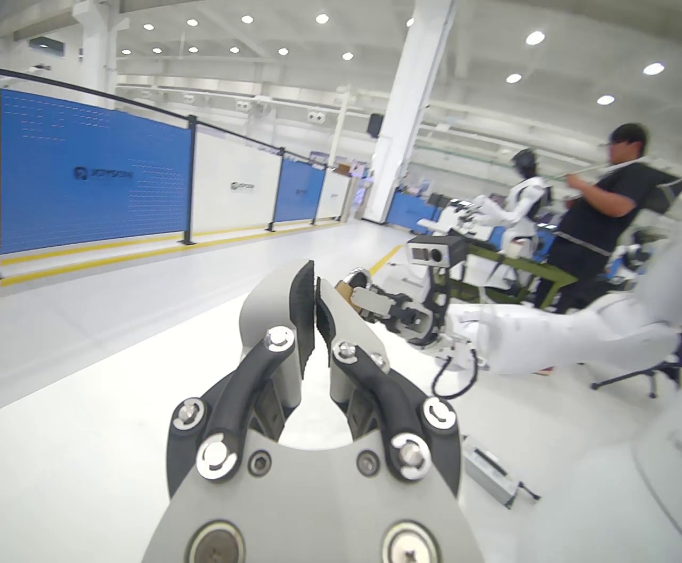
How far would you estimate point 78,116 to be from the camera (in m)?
1.43

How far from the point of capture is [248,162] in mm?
2908

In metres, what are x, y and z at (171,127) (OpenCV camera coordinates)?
(-1.218, -1.268, 1.984)

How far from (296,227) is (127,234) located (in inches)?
99.78

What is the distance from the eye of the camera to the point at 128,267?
1811 millimetres

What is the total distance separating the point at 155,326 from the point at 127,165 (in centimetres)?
129.0

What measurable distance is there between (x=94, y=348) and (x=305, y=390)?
4.087ft

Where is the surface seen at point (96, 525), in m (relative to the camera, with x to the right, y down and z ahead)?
(-0.235, 0.251, 0.230)

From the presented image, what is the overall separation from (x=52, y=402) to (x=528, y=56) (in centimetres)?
932.4

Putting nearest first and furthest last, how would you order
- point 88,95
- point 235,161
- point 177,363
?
1. point 177,363
2. point 88,95
3. point 235,161

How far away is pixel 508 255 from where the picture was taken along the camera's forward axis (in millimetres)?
1594

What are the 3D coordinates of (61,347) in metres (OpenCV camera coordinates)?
(-1.200, 0.289, 1.088)

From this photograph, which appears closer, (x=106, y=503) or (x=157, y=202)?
(x=106, y=503)

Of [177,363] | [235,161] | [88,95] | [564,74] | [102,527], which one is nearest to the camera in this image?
[102,527]

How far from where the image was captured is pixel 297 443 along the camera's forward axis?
1.252ft

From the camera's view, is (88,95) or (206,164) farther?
(206,164)

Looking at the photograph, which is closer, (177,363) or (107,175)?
(177,363)

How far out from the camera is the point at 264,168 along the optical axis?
3.18 metres

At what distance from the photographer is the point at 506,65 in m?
5.97

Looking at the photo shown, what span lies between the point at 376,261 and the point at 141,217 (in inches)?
110.20

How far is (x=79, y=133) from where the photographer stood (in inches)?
57.84

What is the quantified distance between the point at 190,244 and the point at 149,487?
8.249 ft

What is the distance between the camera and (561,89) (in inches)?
223.05
